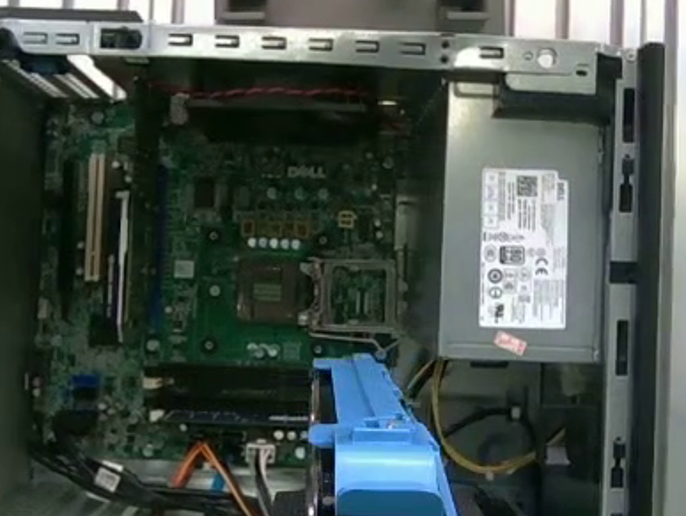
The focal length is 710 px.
In this image, is the spot at (25, 412) over 80 centimetres away from the camera?
=> No.
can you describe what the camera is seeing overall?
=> it's a view into an open metal computer case with a green dell circuit board on the left and middle. a grey metal box with a white label sits at the upper right, and a bright blue plastic part sticks up from the bottom. there are also some black, orange and yellow cables near the bottom.
Which object, the spot at (484, 89) or the spot @ (373, 469), has more distance to the camera?
=> The spot at (484, 89).
Which one is less deep in the scene, the spot at (55, 208) or the spot at (435, 132)?
=> The spot at (435, 132).
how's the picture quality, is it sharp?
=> not very, it's a bit soft and blurry, and the inside of the case is fairly dark.
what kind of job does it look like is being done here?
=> it looks like someone is assembling or servicing the inside of a desktop computer.
